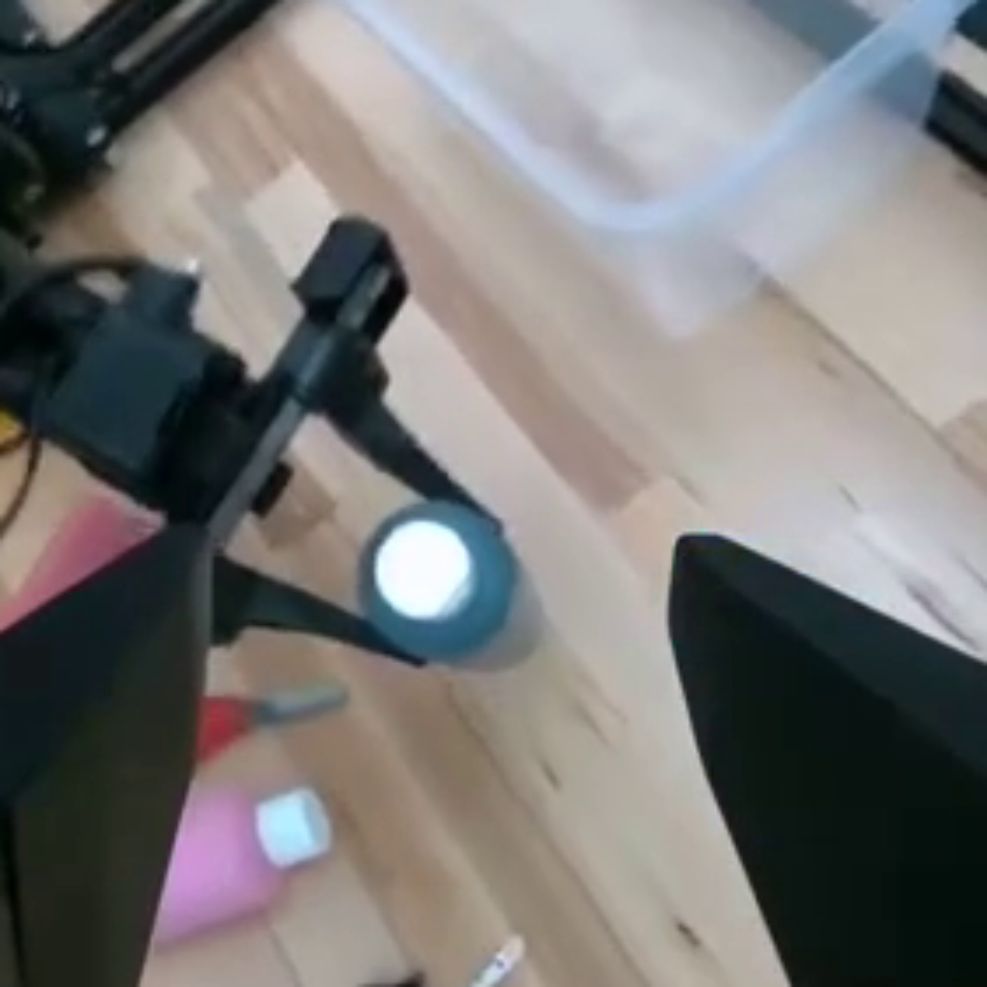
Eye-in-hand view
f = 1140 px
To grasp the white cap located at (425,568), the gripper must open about 32 mm.
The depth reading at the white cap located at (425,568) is 354 mm.
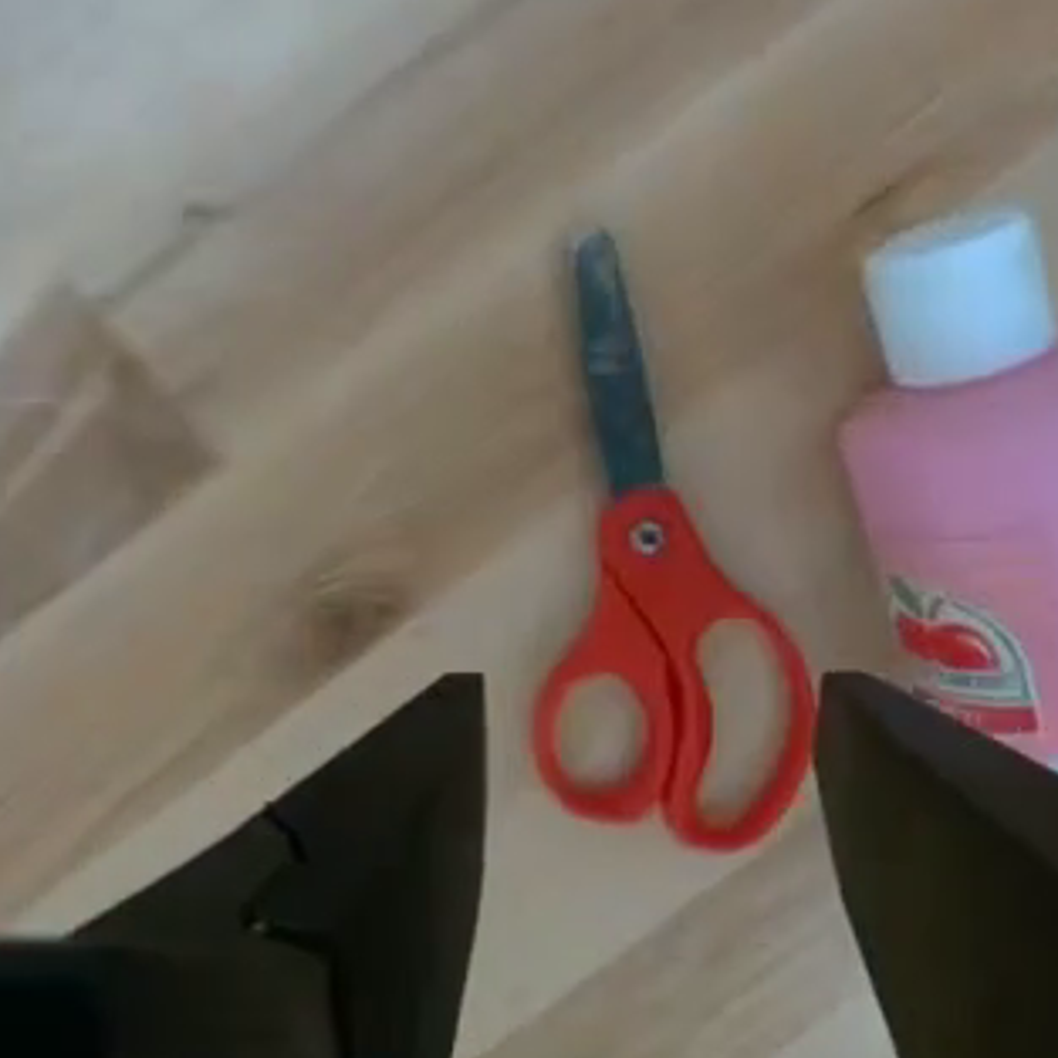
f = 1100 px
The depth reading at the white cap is 172 mm.
